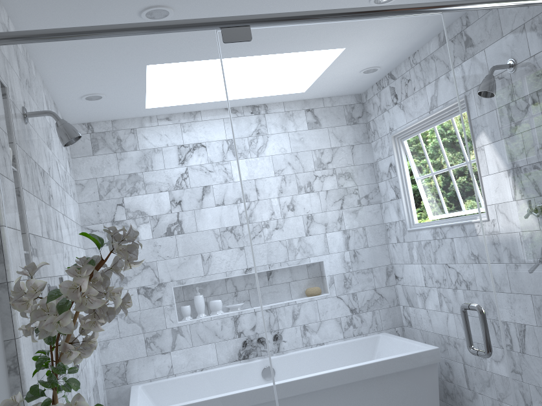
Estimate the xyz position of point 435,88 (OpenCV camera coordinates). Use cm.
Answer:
(180, -125, 628)

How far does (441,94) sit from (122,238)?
5.50 m

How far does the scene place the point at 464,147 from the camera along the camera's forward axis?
19.4ft

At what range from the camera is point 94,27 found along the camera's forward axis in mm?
1785

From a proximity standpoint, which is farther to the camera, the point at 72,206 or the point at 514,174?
the point at 72,206

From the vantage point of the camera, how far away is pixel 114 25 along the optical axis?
1800 mm

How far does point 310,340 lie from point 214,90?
10.5ft

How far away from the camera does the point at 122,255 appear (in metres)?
1.26

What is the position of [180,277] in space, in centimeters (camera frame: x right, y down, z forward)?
(-95, 78, 604)

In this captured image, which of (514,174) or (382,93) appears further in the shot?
(382,93)

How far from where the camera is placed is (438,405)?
15.6ft

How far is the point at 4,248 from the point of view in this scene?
164 cm

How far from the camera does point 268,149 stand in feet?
22.2

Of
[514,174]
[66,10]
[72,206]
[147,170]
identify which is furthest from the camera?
[147,170]

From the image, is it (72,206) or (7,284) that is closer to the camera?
(7,284)

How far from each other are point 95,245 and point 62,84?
6.04ft

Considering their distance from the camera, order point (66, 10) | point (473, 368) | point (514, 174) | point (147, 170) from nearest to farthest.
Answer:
point (66, 10), point (473, 368), point (514, 174), point (147, 170)

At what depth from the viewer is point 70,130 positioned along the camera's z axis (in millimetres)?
5474

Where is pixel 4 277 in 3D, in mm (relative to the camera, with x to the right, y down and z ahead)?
(-759, 213, 1632)

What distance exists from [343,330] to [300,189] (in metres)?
1.68

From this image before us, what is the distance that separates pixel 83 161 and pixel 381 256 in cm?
362

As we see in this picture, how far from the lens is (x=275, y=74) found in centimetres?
705

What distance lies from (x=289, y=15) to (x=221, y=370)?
4.24 m
